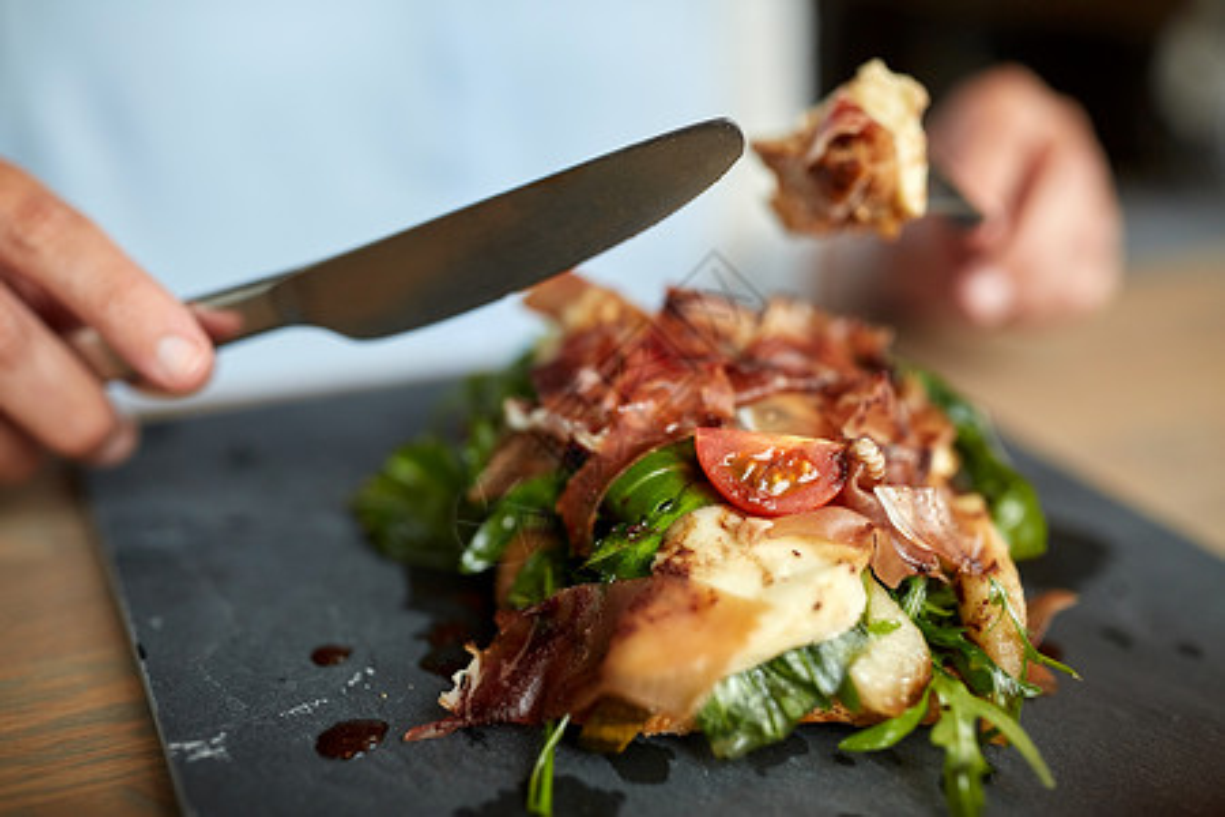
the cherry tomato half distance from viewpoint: 0.296 m
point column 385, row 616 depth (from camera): 0.329 m
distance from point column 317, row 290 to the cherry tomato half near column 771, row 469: 0.105 m
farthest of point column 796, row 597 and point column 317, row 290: point column 317, row 290
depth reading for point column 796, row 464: 0.297 m
